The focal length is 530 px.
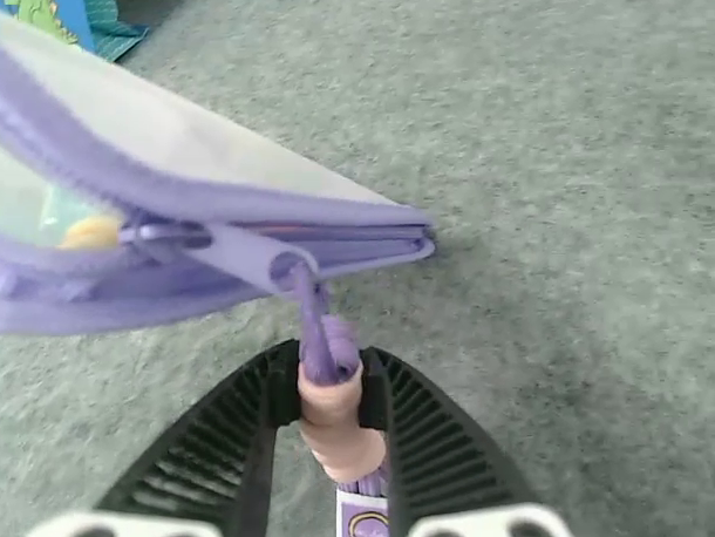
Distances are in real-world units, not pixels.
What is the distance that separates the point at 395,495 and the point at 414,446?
12 mm

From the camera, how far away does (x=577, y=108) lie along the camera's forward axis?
27.3cm

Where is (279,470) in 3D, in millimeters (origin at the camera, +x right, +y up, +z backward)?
(-31, -80, -209)

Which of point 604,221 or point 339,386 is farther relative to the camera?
point 604,221

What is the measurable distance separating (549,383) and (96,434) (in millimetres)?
202

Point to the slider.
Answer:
(232, 247)

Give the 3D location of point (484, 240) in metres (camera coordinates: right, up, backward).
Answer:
(0.059, 0.013, -0.242)

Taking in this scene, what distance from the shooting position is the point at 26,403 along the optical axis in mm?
275

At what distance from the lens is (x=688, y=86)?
0.845ft

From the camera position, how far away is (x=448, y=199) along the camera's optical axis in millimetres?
264

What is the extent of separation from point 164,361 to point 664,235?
0.23 metres

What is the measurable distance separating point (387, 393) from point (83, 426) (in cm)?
20.1

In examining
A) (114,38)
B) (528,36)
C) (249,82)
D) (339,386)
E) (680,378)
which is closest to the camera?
(339,386)

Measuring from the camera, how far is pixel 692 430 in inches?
6.74

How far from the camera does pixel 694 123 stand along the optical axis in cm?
24.3

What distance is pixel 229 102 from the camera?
1.261ft

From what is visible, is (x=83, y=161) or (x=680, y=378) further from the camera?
(x=680, y=378)

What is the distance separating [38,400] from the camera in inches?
10.75
